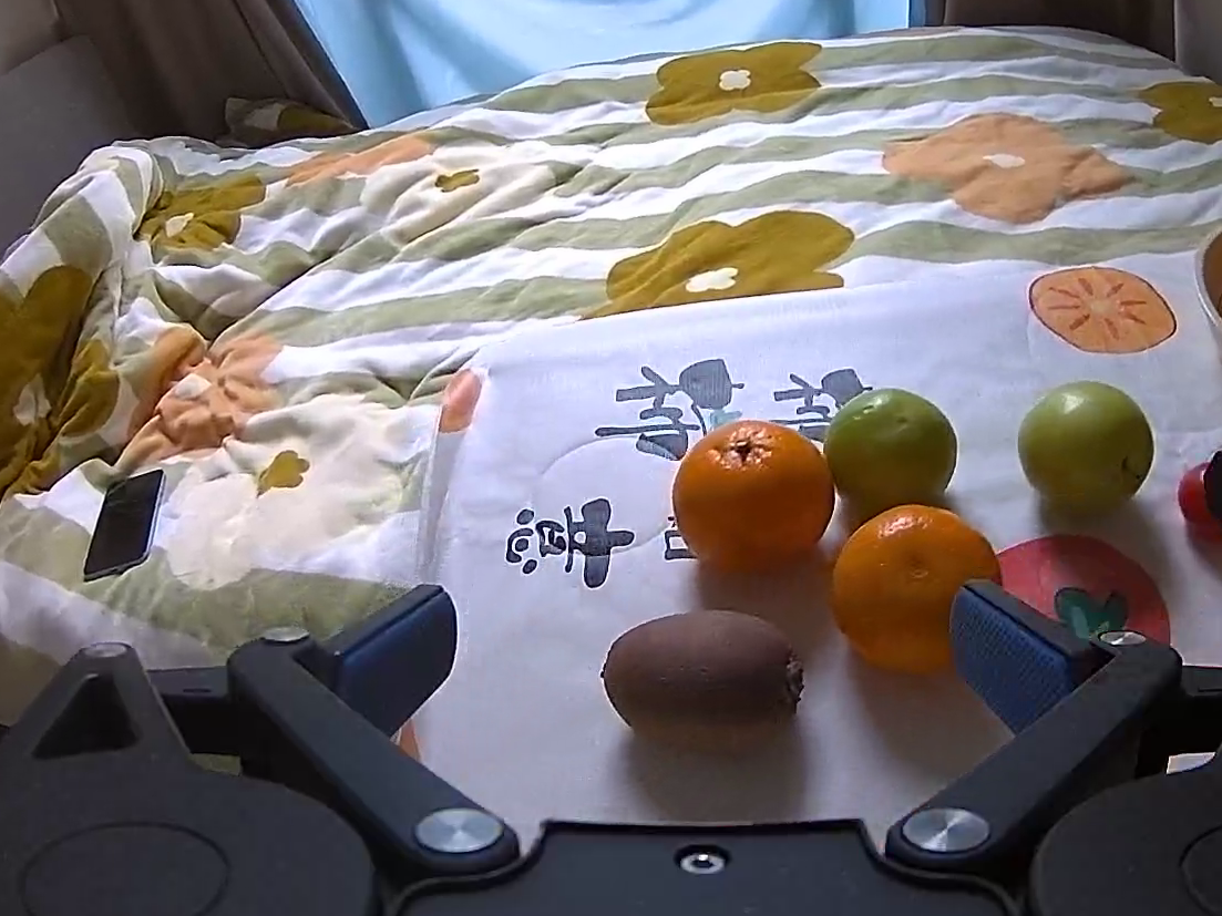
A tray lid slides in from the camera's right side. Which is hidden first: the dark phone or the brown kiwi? the brown kiwi
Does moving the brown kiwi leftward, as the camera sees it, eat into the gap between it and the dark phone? yes
